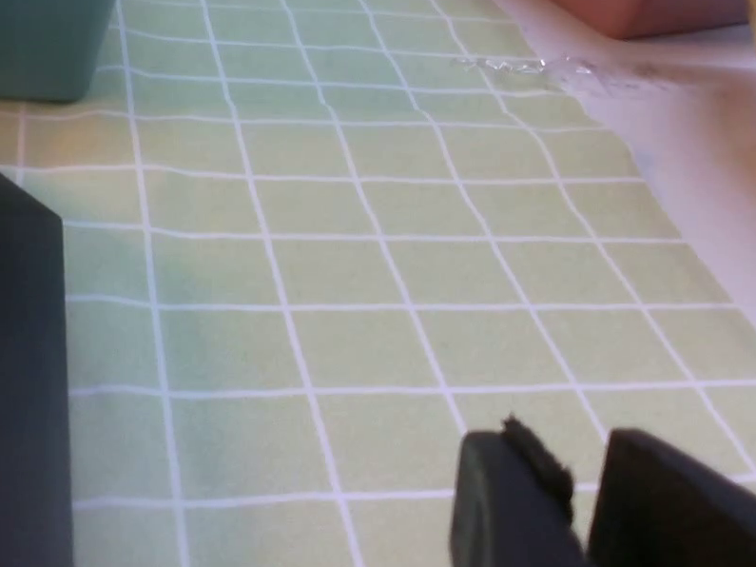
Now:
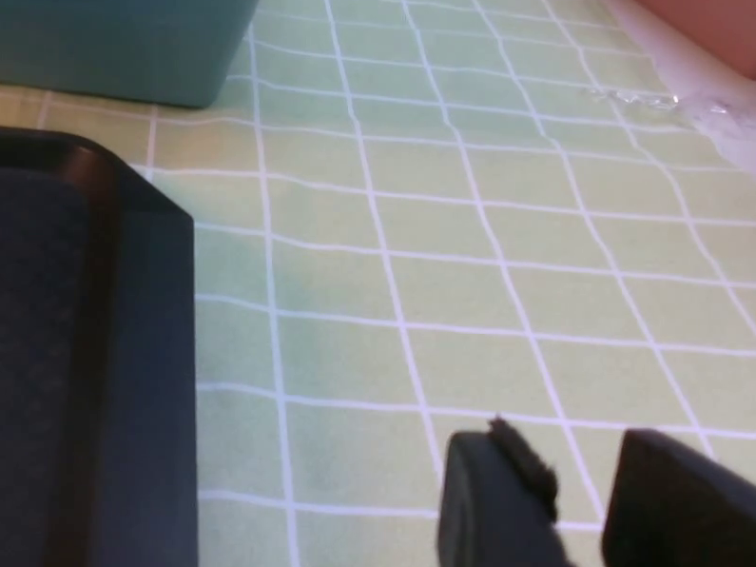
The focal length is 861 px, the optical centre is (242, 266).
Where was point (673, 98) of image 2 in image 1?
[540, 62]
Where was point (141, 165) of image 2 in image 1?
[10, 165]
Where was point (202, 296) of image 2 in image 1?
[78, 297]
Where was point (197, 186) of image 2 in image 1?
[70, 183]
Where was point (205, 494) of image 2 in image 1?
[87, 503]
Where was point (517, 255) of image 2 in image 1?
[396, 229]
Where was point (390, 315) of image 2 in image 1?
[273, 299]
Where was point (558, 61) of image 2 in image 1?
[429, 33]
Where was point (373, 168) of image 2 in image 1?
[251, 152]
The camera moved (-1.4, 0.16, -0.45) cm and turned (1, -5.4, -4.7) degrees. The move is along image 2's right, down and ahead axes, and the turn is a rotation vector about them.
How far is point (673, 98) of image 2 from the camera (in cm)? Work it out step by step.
In image 1: (540, 62)
Lens distortion: small
Corrected for the turn = (540, 62) rotated by (-1, 5.4, 4.7) degrees = (649, 99)
Shift in x = 649 − 673 = -24 px
Pixels from centre = 649 − 242 = 407 px
Depth = (focal length × move right − pixels from centre × move ahead) ÷ shift = (861 × (-1.4) − 407 × (-0.45)) ÷ (-24) = (-1205.4 − (-183.15)) ÷ (-24) = -1022.25 ÷ (-24) = 42.6 cm
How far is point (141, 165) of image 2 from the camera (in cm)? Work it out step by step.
In image 1: (10, 165)
Lens distortion: small
Corrected for the turn = (10, 165) rotated by (-1, 5.4, 4.7) degrees = (104, 167)
Shift in x = 104 − 141 = -37 px
Pixels from centre = 104 − 242 = -138 px
Depth = (focal length × move right − pixels from centre × move ahead) ÷ shift = (861 × (-1.4) − (-138) × (-0.45)) ÷ (-37) = (-1205.4 − 62.1) ÷ (-37) = -1267.5 ÷ (-37) = 34.3 cm
